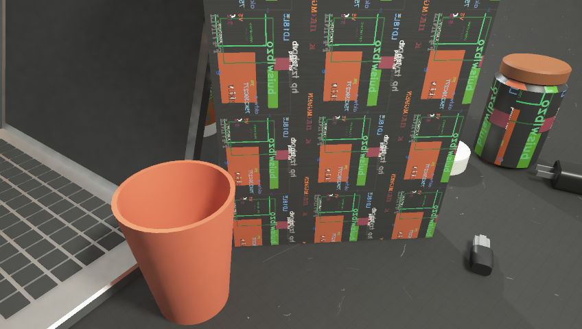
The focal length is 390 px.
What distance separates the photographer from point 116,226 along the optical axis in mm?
332

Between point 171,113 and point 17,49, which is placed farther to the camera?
point 17,49

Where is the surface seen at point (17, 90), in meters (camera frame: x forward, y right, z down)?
(0.448, -0.316, -0.085)

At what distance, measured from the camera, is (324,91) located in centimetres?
26.0

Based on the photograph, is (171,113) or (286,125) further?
(171,113)

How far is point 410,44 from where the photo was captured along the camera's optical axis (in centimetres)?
24.8

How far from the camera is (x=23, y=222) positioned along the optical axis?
335 mm

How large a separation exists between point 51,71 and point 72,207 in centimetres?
15.3

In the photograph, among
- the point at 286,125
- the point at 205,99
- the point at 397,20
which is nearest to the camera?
the point at 397,20

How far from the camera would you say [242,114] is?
0.265 m

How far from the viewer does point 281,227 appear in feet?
1.061

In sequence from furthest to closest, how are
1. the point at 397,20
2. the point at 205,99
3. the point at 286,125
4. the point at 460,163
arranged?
the point at 460,163
the point at 205,99
the point at 286,125
the point at 397,20

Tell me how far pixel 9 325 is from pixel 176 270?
12.6 cm

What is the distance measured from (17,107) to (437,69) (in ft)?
1.511

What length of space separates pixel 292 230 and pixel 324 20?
0.560 feet

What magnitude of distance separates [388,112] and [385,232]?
11.5 centimetres

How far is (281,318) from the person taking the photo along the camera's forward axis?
0.274 metres

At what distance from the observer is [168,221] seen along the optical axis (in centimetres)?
28.0

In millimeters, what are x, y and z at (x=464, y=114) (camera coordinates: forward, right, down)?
(279, 125, -36)

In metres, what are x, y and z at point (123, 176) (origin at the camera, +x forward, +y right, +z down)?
(0.361, -0.156, 0.011)

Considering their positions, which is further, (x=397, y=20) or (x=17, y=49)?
(x=17, y=49)

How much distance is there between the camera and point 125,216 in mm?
238

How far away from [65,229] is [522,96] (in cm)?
44.7
